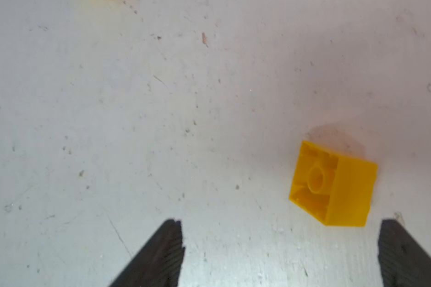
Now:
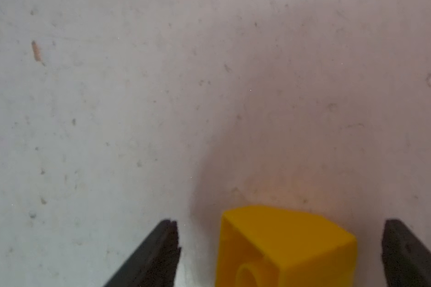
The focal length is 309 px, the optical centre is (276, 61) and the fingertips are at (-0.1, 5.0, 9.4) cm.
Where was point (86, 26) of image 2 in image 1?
[234, 28]
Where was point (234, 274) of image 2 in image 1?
[307, 172]
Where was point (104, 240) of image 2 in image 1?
[226, 151]
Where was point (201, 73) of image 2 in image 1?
[296, 64]
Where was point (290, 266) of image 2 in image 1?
[345, 156]
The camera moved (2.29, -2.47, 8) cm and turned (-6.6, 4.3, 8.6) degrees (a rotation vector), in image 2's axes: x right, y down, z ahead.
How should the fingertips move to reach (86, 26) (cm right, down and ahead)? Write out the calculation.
Match in image 1: (234, 28)
Lens distortion: small
Without the rotation = (234, 28) rotated by (6.6, -4.3, -8.6) degrees = (202, -1)
Disparity in x = 202 - 86 = 116 px
Pixels from centre = 202 - 276 = -74 px
Depth = (focal length * move right - pixels from centre * move ahead) / disparity = (309 * 2.29 - (-74) * 8) / 116 = (707.61 - (-592)) / 116 = 1299.61 / 116 = 11.2 cm
Right of the camera = (x - centre x) * depth / focal length = (86 - 276) * 11.2 / 309 = -6.9 cm
Down from the camera = (y - centre y) * depth / focal length = (26 - 61) * 11.2 / 309 = -1.3 cm
Offset = (right, down, depth) - fingertips = (-6.9, -1.3, 11.2) - (-0.1, 5.0, 9.4) = (-6.8, -6.3, 1.8) cm
Would the fingertips close on that exact spot? no
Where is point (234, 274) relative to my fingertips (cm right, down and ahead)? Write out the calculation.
Match in image 1: (307, 172)
Lens distortion: small
Without the rotation = (307, 172) rotated by (6.6, -4.3, -8.6) degrees = (296, 129)
Disparity in y = 129 - 274 = -145 px
Pixels from centre = 129 - 61 = 68 px
Depth = (focal length * move down - pixels from centre * move ahead) / disparity = (309 * (-2.47) - 68 * 8) / (-145) = (-763.23 - 544) / (-145) = -1307.23 / (-145) = 9.0 cm
Right of the camera ≈ -1.2 cm
Down from the camera ≈ 5.8 cm
Offset = (right, down, depth) - fingertips = (-1.2, 5.8, 9.0) - (-0.1, 5.0, 9.4) = (-1.1, 0.8, -0.4) cm
Would the fingertips close on that exact spot? yes
